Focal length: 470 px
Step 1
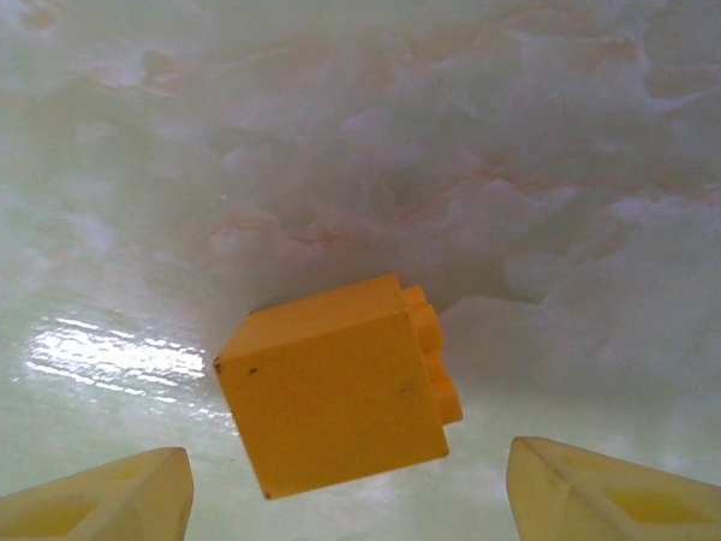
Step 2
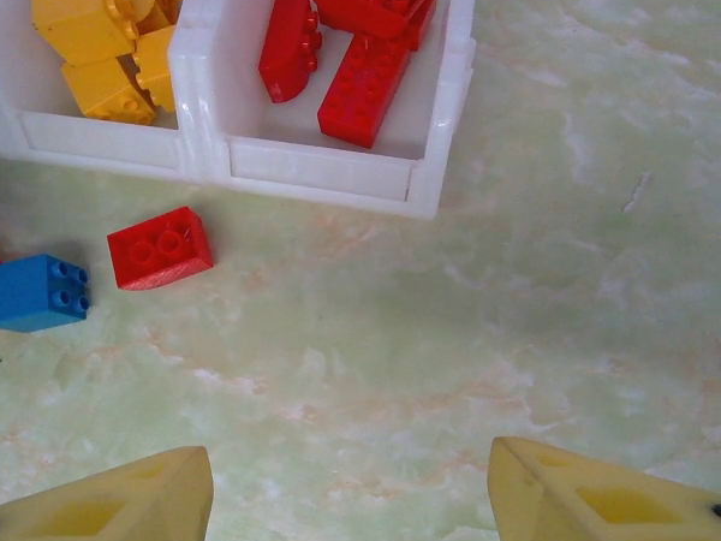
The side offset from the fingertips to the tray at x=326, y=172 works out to 9 mm to the left.
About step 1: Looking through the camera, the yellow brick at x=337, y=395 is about 88 mm away.
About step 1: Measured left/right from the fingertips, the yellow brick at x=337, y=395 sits 2 mm to the left.
